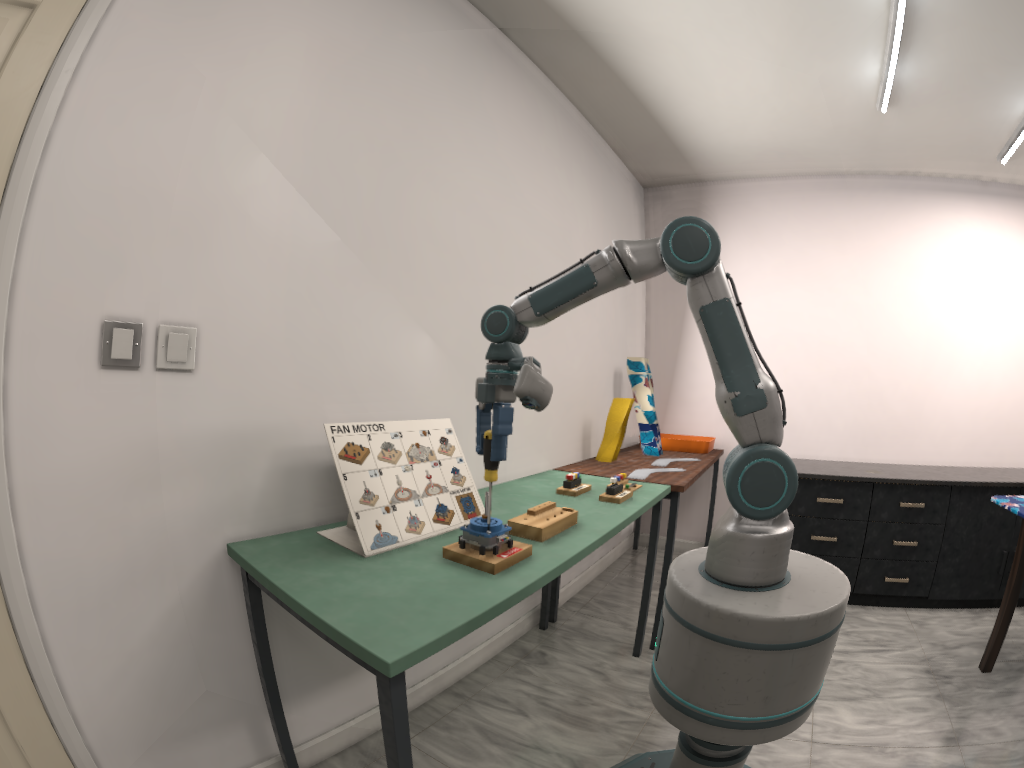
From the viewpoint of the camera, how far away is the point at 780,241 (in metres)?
2.604

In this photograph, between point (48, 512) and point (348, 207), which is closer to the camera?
point (48, 512)

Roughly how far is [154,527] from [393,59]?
1.416m

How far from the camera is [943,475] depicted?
165.8 cm

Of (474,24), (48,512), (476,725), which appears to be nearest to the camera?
(48,512)

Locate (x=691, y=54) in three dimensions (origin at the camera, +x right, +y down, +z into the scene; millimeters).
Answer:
(825, -1514, 1581)

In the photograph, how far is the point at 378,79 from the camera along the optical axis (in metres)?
1.091

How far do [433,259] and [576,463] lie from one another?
1.253 meters

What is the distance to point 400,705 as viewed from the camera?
539mm

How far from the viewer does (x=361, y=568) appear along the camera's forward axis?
2.611ft

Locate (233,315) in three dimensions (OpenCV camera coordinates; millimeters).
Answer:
(-597, -147, 837)

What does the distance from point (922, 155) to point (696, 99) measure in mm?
1617

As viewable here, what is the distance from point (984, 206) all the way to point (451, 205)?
348.3 centimetres

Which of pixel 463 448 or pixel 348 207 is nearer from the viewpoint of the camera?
pixel 348 207

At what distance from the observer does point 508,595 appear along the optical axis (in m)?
0.734

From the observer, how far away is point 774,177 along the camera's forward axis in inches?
102.34

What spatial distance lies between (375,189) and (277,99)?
382 millimetres

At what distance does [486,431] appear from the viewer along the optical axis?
87.7cm

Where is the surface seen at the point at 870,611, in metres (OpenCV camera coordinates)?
(1.951, 1.238, 1.696)

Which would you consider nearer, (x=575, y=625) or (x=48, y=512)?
(x=48, y=512)

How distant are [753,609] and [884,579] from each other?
7.001 feet

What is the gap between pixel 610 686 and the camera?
1454mm

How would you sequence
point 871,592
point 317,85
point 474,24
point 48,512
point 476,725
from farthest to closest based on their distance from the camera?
point 871,592 > point 474,24 > point 476,725 > point 317,85 > point 48,512
